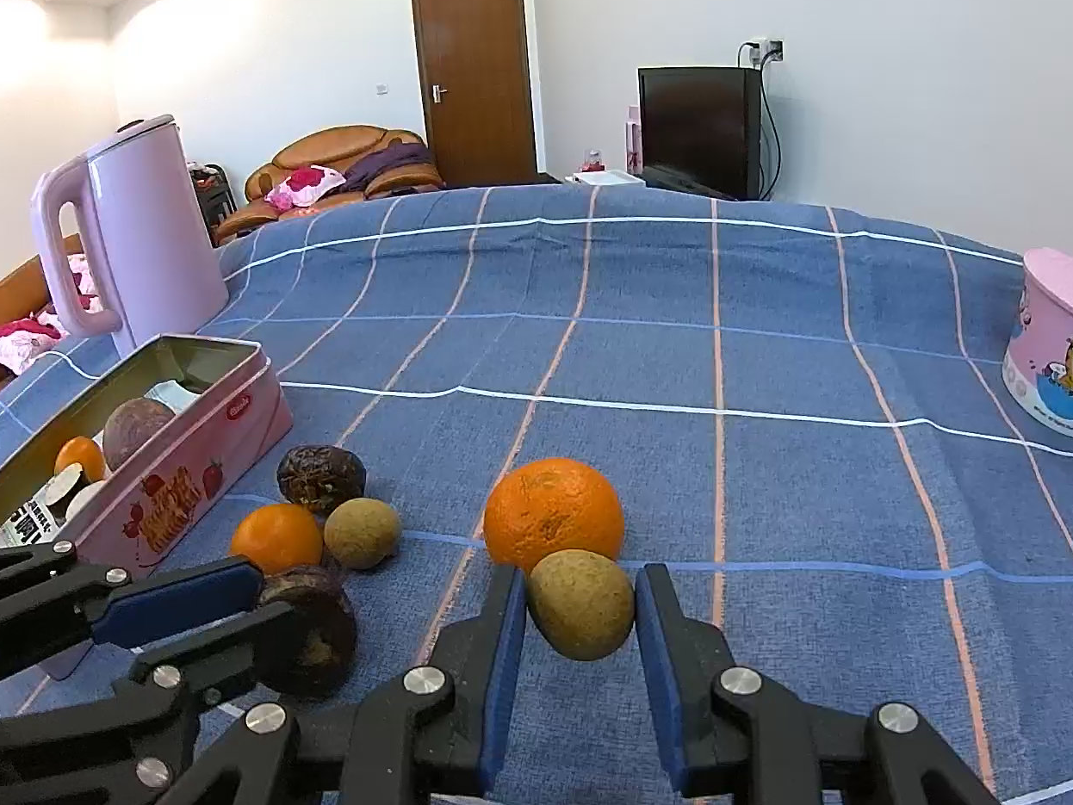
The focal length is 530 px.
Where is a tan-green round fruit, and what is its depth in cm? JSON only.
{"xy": [580, 603], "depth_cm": 11.3}
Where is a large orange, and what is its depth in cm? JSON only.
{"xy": [555, 510], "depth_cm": 15.8}
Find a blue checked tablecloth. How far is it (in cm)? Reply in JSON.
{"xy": [785, 332], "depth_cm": 30.8}
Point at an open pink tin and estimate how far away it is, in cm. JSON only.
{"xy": [226, 444], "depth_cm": 21.8}
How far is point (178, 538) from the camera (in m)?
0.196
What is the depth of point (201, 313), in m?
0.407
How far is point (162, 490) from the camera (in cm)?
18.5
